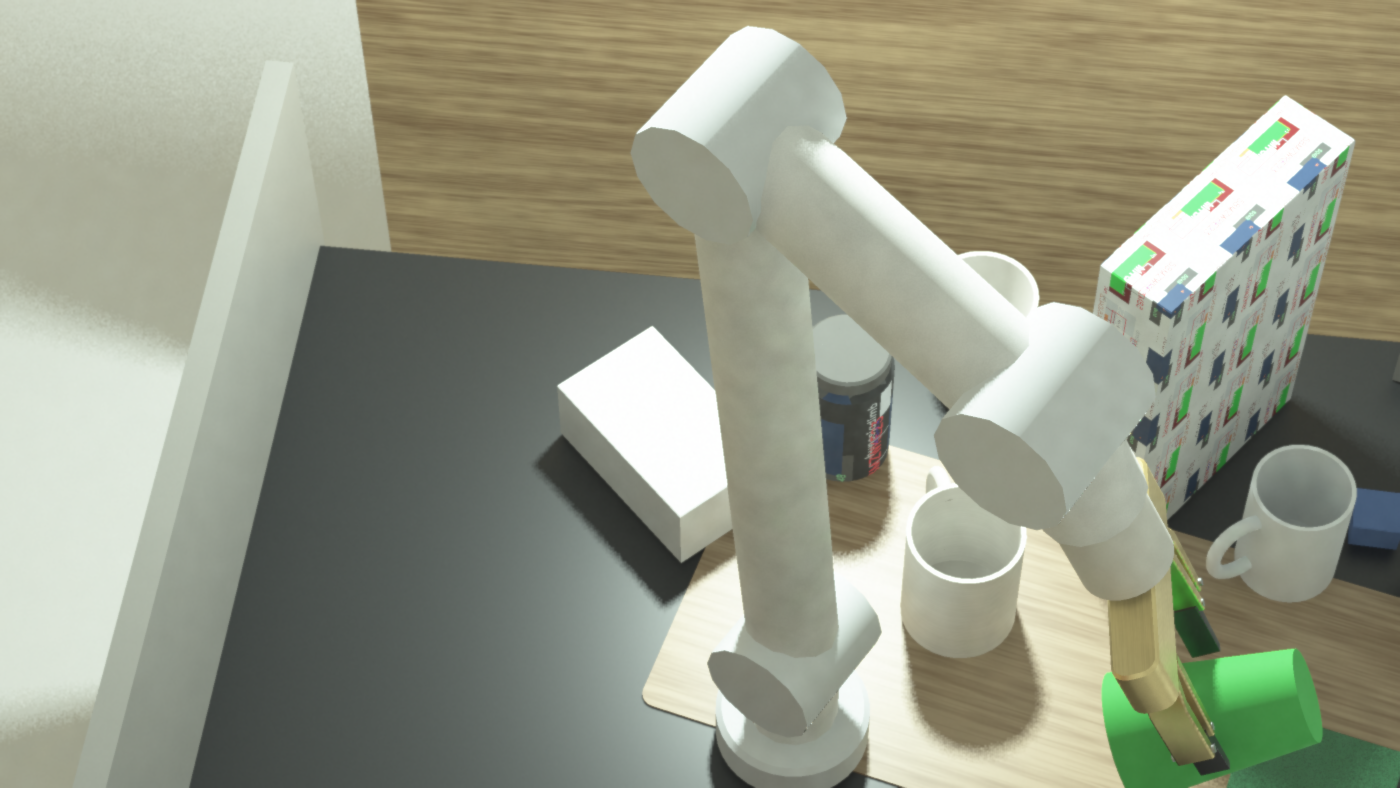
Camera-to-block @ [1375, 519] range? Reply in plain English.
In this image, the depth of the block @ [1375, 519] is roughly 218 cm.
What distance separates the box @ [652, 439] from the block @ [1375, 519]? Reply in plain English.
distance from the box @ [652, 439] to the block @ [1375, 519] is roughly 51 cm
How far off is the jar @ [852, 398] from whoever took this picture? Reply in plain English.
The jar @ [852, 398] lies at roughly 214 cm from the camera.
need distance the point at [269, 283] to the point at [131, 300]
Reply in plain English.
Measured in 3D, the distance from the point at [269, 283] to the point at [131, 300] is 94 cm.
Is the box @ [652, 439] more than 400 cm from where the picture was taken?
nope
Quick one: the point at [664, 74] or the point at [131, 300], which is farther out from the camera? Reply in plain English.
Seen from the camera, of the point at [131, 300] and the point at [664, 74] the further one is the point at [131, 300].
Which one is closer to the lens, the point at [718, 374] or the point at [269, 283], in this image? Reply in plain English.
When the point at [718, 374] and the point at [269, 283] are compared by distance to the camera, the closer is the point at [718, 374].
